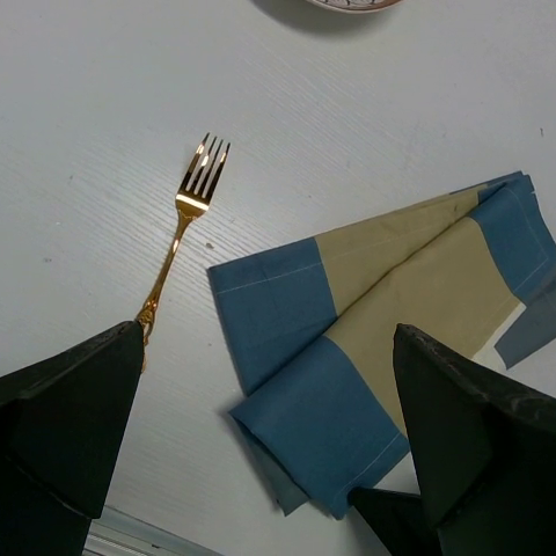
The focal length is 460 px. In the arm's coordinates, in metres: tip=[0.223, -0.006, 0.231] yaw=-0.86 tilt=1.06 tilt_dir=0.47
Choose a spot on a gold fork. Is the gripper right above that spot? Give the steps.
Gold fork: pixel (181, 238)
Spot straight below the gripper: (167, 337)
Error right in the picture ≈ 0.008 m
Error up in the picture ≈ 0.079 m
Picture right, in the arm's axes = (cos(yaw), sin(yaw)) = (cos(-0.86), sin(-0.86)) = (0.652, -0.758)
Picture up, in the arm's axes = (-sin(yaw), cos(yaw)) = (0.758, 0.652)
Move = error right * picture right + error up * picture up = 0.008 * (0.652, -0.758) + 0.079 * (0.758, 0.652) = (0.065, 0.045) m
Goal = tip + move = (0.223, -0.006) + (0.065, 0.045) = (0.288, 0.039) m
Length of the move = sqrt(0.065^2 + 0.045^2) = 0.079 m
Lined up (within 0.02 m)? 0.079 >= 0.02, so no
